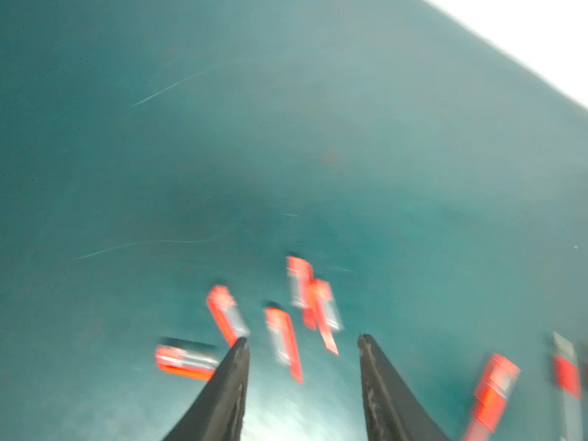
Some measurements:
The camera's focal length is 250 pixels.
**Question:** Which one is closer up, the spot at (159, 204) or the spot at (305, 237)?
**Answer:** Closer: the spot at (159, 204)

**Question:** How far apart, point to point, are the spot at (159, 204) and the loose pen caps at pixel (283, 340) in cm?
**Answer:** About 13.0 centimeters, straight-line.

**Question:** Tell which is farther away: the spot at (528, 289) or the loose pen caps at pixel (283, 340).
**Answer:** Farther: the spot at (528, 289)

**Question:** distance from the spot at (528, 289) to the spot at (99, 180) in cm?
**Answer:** About 43.3 centimeters.

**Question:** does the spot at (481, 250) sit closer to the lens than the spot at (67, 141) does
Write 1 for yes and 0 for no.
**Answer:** 0

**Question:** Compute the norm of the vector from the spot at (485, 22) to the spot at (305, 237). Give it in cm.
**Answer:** Approximately 43.4 centimeters.

